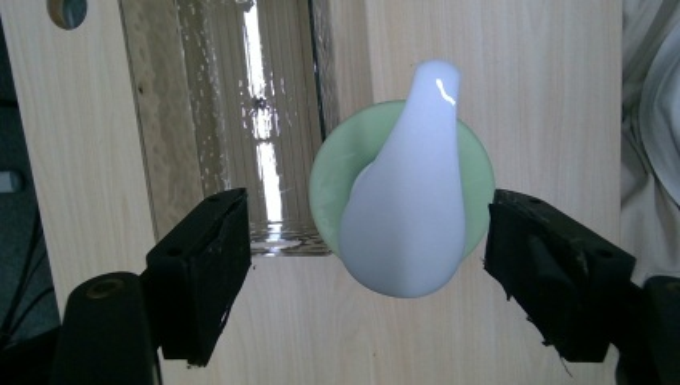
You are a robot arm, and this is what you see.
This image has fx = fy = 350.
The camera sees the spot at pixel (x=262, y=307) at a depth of 373 millimeters.
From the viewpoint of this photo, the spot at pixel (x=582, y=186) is 303 millimeters away.
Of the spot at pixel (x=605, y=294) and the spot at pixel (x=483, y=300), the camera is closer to the spot at pixel (x=605, y=294).
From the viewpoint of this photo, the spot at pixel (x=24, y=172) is 1169 millimeters away.
